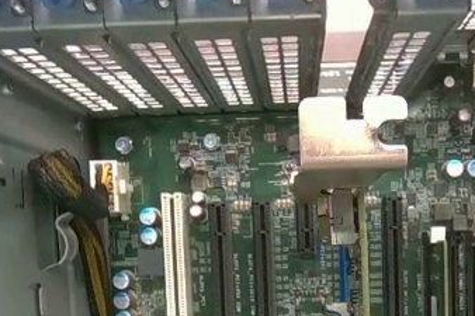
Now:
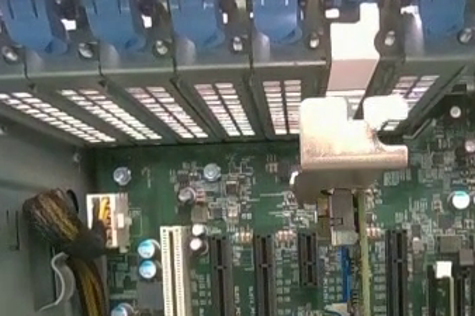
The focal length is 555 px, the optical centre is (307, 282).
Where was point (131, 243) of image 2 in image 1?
[132, 211]
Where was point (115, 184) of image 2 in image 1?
[117, 153]
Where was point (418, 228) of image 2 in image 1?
[413, 196]
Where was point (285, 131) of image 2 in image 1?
[283, 100]
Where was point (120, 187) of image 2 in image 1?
[121, 156]
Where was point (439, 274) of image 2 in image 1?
[433, 239]
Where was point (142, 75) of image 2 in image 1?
[145, 28]
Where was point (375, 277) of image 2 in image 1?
[371, 247]
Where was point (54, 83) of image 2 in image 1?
[60, 37]
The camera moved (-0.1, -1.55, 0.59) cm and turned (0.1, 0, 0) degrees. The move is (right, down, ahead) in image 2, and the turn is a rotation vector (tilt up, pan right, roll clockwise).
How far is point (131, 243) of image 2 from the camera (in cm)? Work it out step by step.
Same point in image 1: (132, 211)
Lens distortion: small
Corrected for the turn = (132, 211) rotated by (-0.1, 0, 0) degrees = (132, 212)
Parallax in y = 212 − 243 = -31 px
Pixels from centre = 212 − 282 = -70 px
Depth = (focal length × move down − pixels from centre × move ahead) / parallax = (555 × (-1.55) − (-70) × 0.59) / (-31) = (-860.25 − (-41.3)) / (-31) = -818.95 / (-31) = 26.4 cm
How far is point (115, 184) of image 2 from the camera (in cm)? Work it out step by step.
Same point in image 1: (117, 153)
Lens distortion: small
Corrected for the turn = (117, 153) rotated by (-0.1, 0, 0) degrees = (117, 154)
Parallax in y = 154 − 184 = -30 px
Pixels from centre = 154 − 282 = -128 px
Depth = (focal length × move down − pixels from centre × move ahead) / parallax = (555 × (-1.55) − (-128) × 0.59) / (-30) = (-860.25 − (-75.52)) / (-30) = -784.73 / (-30) = 26.2 cm
